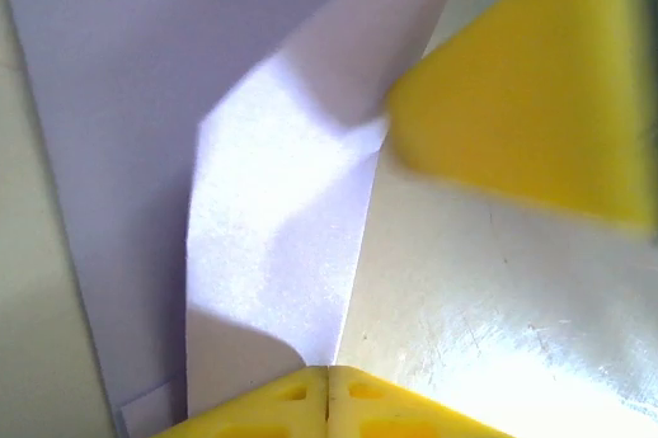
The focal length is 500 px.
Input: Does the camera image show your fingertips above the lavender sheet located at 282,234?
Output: No.
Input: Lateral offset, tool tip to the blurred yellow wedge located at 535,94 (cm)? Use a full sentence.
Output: Measured left/right from the fingertips, the blurred yellow wedge located at 535,94 sits 2.4 cm right.
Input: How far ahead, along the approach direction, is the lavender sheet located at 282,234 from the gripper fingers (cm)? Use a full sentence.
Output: Along the tool axis, the lavender sheet located at 282,234 sits beyond the tool tip by 0.7 cm.
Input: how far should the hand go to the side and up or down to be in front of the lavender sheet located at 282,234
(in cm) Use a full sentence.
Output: For the TCP to aim directly at the lavender sheet located at 282,234, the required in-plane correction is 0.8 cm left and 3.0 cm up.
